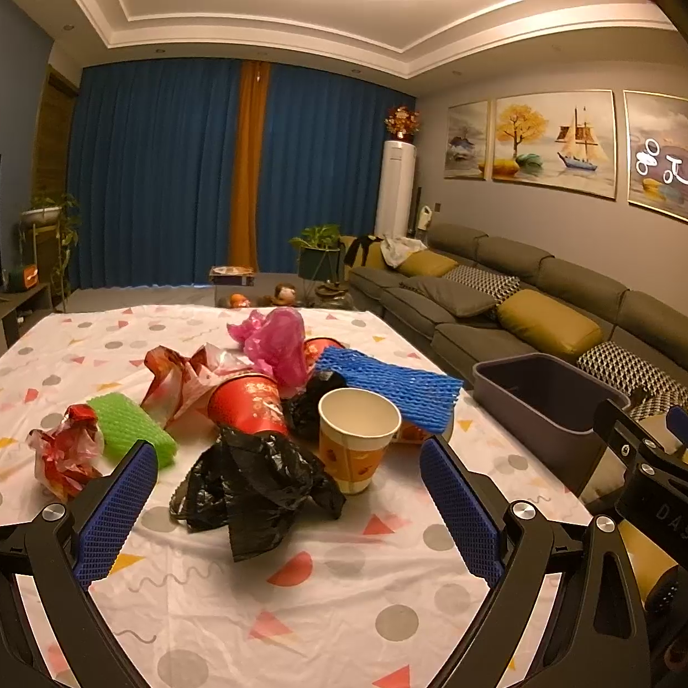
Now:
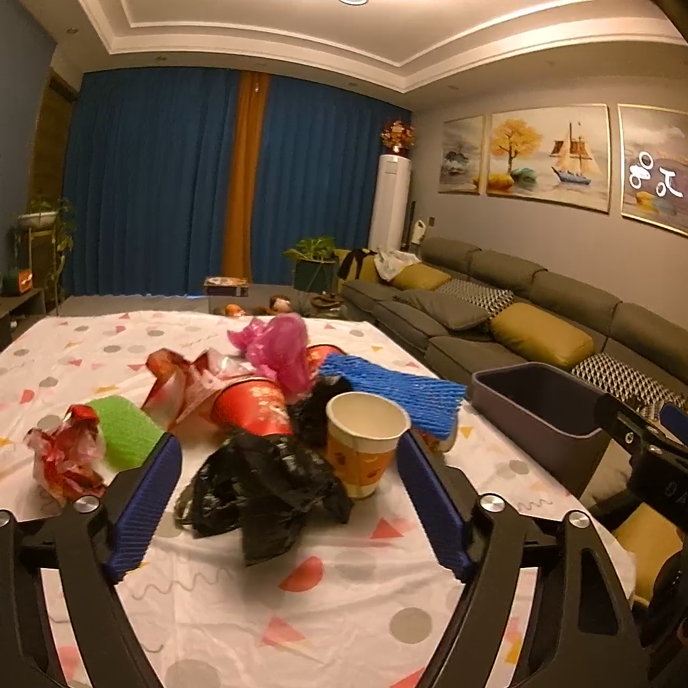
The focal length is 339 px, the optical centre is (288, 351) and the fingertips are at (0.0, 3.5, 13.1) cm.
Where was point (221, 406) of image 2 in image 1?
[217, 403]
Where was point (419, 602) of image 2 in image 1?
[408, 599]
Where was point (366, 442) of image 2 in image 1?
[356, 440]
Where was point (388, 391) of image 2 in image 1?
[383, 385]
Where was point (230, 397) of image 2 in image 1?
[225, 393]
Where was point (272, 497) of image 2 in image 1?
[258, 496]
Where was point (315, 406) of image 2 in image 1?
[310, 401]
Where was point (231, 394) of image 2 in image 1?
[226, 390]
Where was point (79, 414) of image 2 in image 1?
[78, 415]
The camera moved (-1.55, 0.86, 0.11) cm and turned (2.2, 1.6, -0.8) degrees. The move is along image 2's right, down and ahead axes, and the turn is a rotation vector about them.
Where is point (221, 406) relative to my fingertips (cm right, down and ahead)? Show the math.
In image 1: (217, 403)
Lens distortion: too large to triangulate
Depth by eye ≈ 33.5 cm
Right of the camera ≈ -6.8 cm
Down from the camera ≈ 5.6 cm
Offset = (right, down, depth) - fingertips = (-6.8, 5.6, 33.5) - (0.0, 3.5, 13.1) = (-6.8, 2.1, 20.4) cm
Between the fingers? no
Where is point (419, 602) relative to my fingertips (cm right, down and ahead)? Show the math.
In image 1: (408, 599)
Lens distortion: too large to triangulate
Depth by eye ≈ 17.9 cm
Right of the camera ≈ 9.4 cm
Down from the camera ≈ 18.0 cm
Offset = (right, down, depth) - fingertips = (9.4, 18.0, 17.9) - (0.0, 3.5, 13.1) = (9.4, 14.5, 4.8) cm
Between the fingers? no
